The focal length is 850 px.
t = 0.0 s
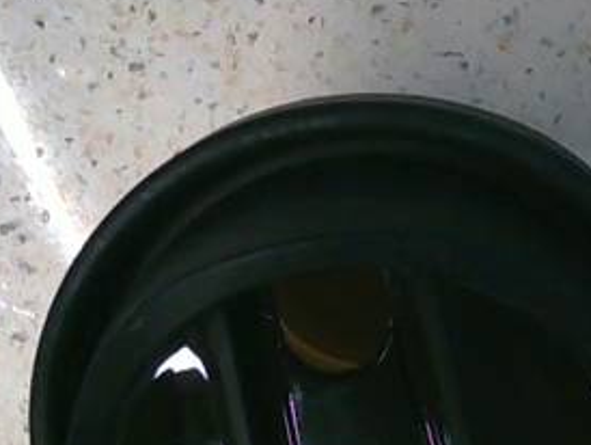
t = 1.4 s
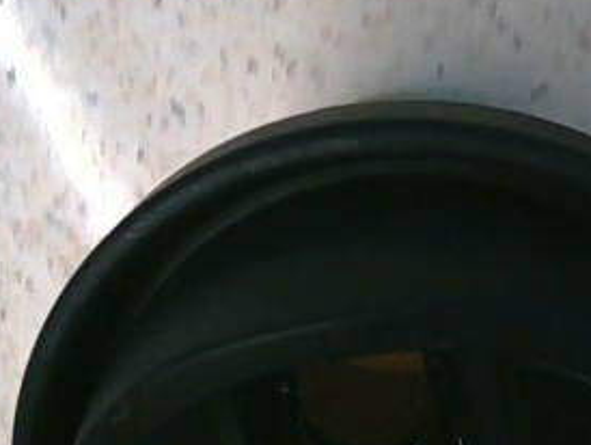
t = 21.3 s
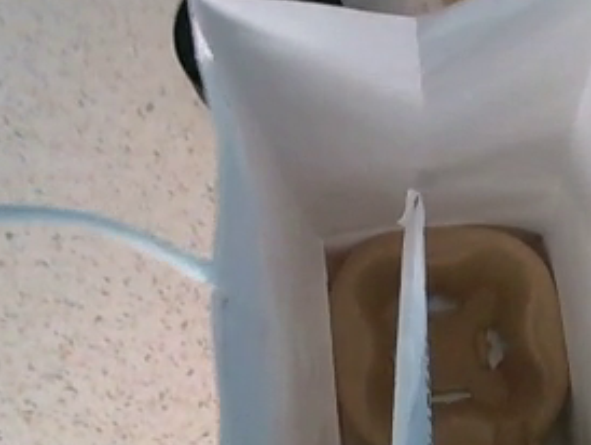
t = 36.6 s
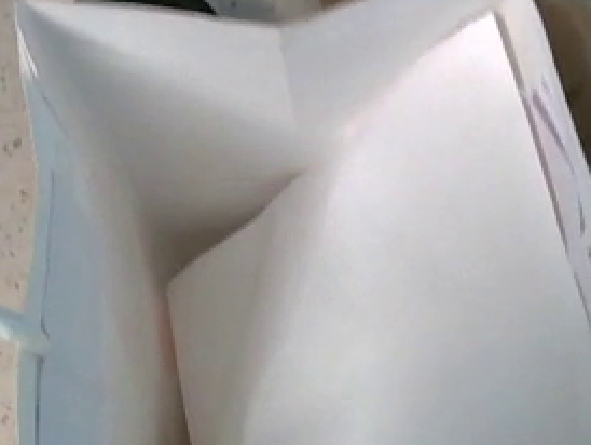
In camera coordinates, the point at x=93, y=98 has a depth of 7.8 in.
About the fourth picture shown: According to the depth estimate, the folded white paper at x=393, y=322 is 7.2 in from the camera.
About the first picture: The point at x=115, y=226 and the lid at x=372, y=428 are 1.6 in apart.
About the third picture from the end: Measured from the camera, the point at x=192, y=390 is 3.0 in away.
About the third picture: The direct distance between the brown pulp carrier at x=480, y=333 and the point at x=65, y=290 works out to 8.7 in.
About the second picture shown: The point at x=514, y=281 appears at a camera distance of 2.8 in.
